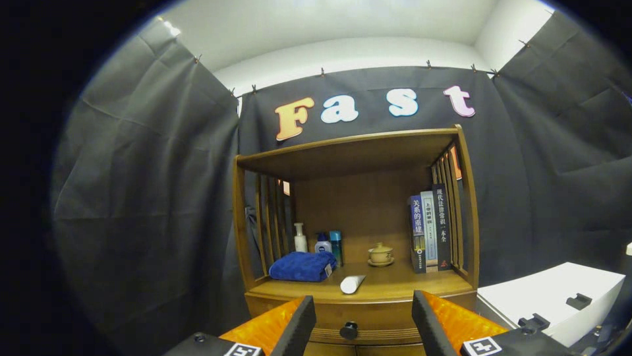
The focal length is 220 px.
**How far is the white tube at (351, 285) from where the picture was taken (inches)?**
roughly 21.6 in

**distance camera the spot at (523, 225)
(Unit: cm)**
roughly 74.6 cm

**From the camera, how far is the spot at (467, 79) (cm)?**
roughly 103.6 cm

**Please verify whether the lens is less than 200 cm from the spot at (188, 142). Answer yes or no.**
yes

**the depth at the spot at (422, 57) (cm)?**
roughly 120.3 cm

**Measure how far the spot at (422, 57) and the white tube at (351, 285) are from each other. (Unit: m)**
roughly 1.663 m

